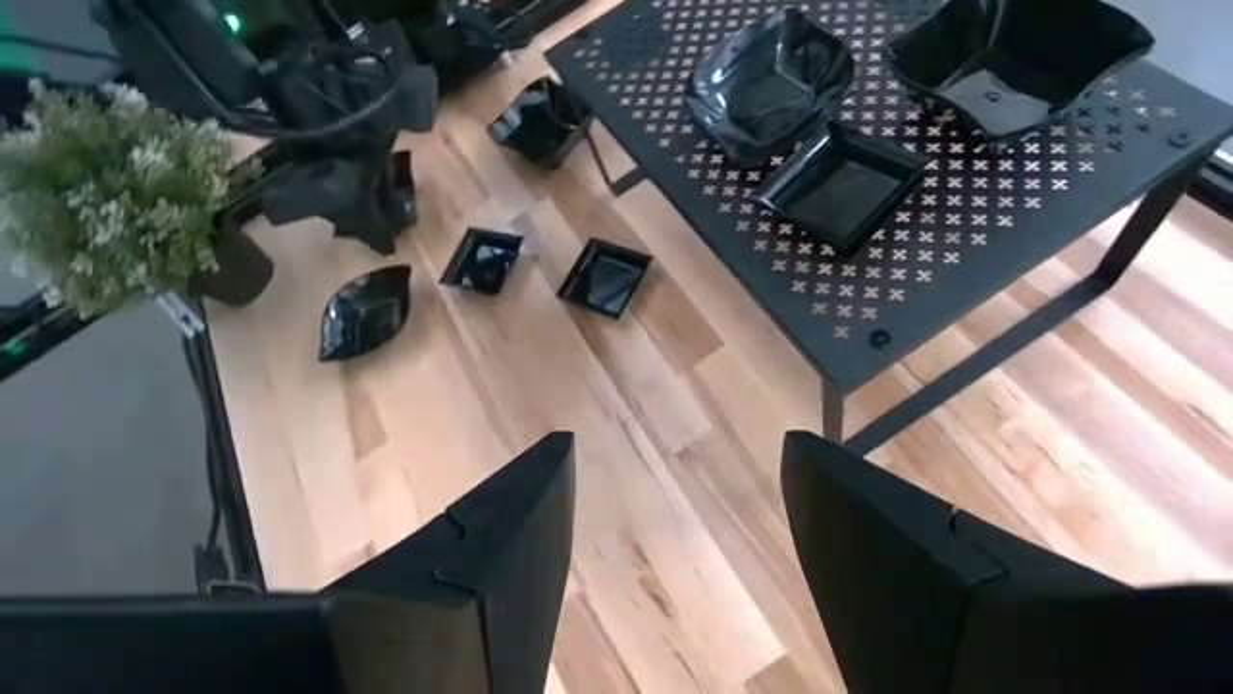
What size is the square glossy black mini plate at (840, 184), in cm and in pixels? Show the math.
Real size ≈ 6.0 cm
Opposite edges: (802, 226), (881, 139)
Size in pixels = √((881 − 802)² + (226 − 139)²) = 118 px
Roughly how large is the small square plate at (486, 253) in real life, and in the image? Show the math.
Real size ≈ 5.7 cm
Opposite edges: (469, 287), (497, 232)
Size in pixels = √((497 − 469)² + (287 − 232)²) = 62 px
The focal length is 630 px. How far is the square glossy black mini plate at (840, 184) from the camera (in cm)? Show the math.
Depth = focal length × real size ÷ size in pixels = 630 × 6.0 ÷ 118 = 32.0 cm
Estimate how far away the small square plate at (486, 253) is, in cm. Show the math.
Depth = focal length × real size ÷ size in pixels = 630 × 5.7 ÷ 62 = 57.9 cm
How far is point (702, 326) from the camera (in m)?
0.486
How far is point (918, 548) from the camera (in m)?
0.065
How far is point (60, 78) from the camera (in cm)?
51.4
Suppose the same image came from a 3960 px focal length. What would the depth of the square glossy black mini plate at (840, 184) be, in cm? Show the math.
Depth = focal length × real size ÷ size in pixels = 3960 × 6.0 ÷ 118 = 201.4 cm
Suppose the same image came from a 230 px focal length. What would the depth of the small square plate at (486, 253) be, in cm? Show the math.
Depth = focal length × real size ÷ size in pixels = 230 × 5.7 ÷ 62 = 21.1 cm
